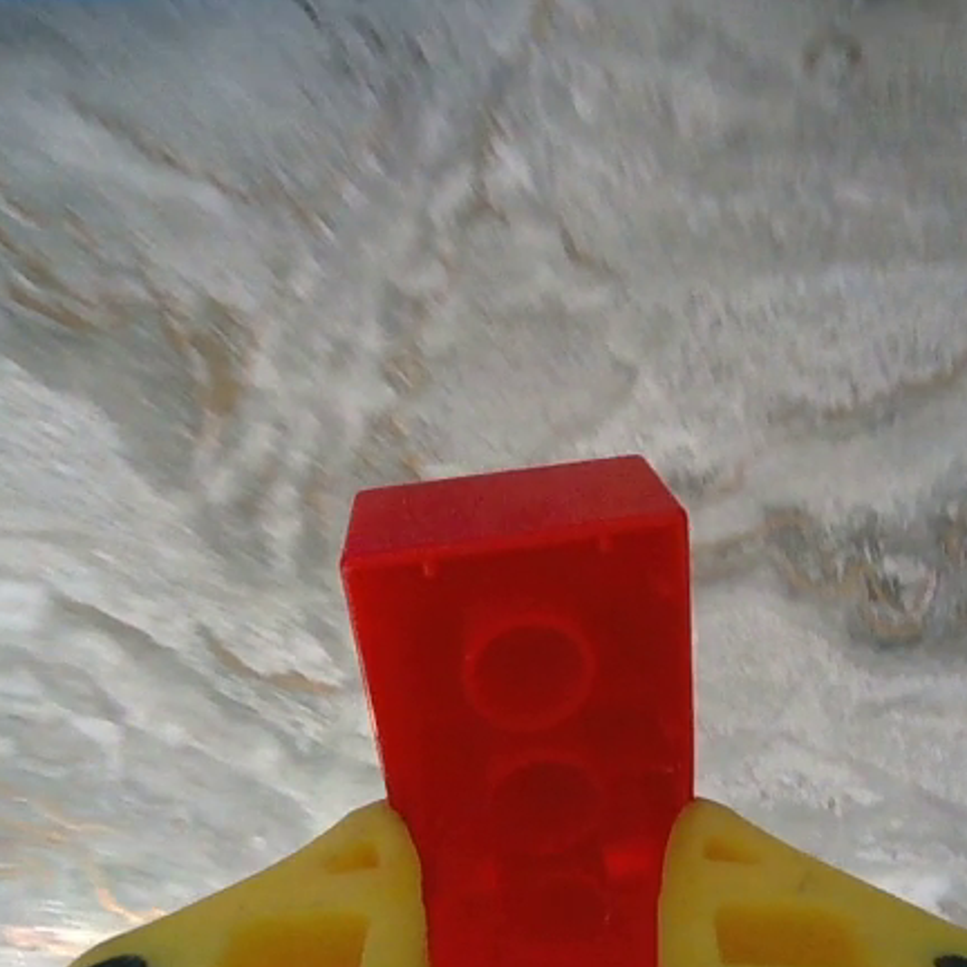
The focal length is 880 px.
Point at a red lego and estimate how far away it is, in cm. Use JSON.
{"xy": [520, 609], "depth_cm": 8.5}
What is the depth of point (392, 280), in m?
0.227
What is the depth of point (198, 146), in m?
0.229
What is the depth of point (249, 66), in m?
0.228
